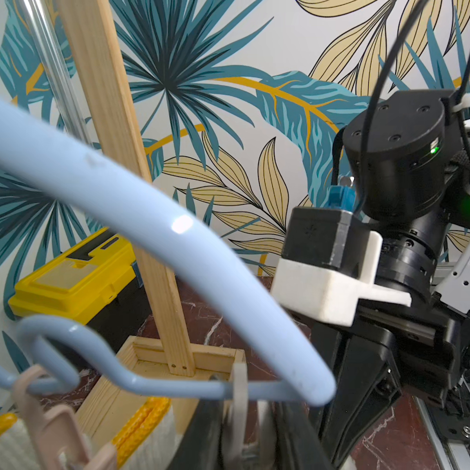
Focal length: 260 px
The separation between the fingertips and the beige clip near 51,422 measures 6 cm.
